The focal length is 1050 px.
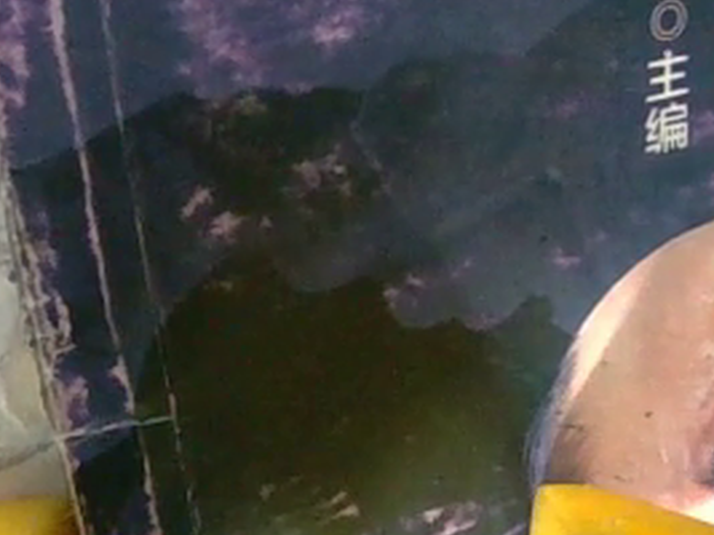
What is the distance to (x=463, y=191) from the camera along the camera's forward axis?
0.078 m

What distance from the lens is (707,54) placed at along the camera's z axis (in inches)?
3.21

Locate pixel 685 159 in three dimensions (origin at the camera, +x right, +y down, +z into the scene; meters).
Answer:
(0.026, -0.009, 0.084)

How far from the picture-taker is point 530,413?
87 millimetres

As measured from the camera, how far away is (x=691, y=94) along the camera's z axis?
0.270ft

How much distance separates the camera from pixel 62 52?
0.064m

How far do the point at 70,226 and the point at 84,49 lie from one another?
12 millimetres

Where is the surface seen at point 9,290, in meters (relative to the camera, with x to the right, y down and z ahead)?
(-0.026, 0.002, 0.078)

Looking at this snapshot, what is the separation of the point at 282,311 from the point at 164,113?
0.056ft

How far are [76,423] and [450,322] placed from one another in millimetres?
29

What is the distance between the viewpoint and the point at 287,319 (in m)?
0.076

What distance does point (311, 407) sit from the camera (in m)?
0.079

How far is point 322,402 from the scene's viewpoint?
7.9 centimetres

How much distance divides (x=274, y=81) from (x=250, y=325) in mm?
18

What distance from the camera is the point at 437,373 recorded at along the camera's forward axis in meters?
0.082

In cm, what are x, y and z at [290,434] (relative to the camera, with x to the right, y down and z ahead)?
(-0.5, 1.2, 7.9)

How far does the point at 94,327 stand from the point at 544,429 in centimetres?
3.9
